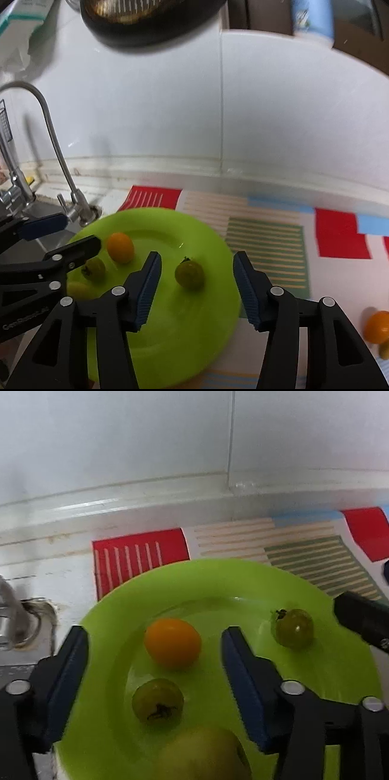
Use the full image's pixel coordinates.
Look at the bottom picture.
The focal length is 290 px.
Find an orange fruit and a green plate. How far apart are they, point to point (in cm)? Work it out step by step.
Orange fruit: at (172, 650), depth: about 16.7 cm
Green plate: at (335, 658), depth: about 16.8 cm
Offset across the image: about 11.9 cm
Depth offset = 16.8 - 16.7 = 0.1 cm
Distance = sqrt(offset across the image^2 + depth offset^2) = sqrt(11.9^2 + 0.1^2) = 11.9 cm
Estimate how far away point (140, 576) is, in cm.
22.7
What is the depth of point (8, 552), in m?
0.269
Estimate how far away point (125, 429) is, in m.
0.231
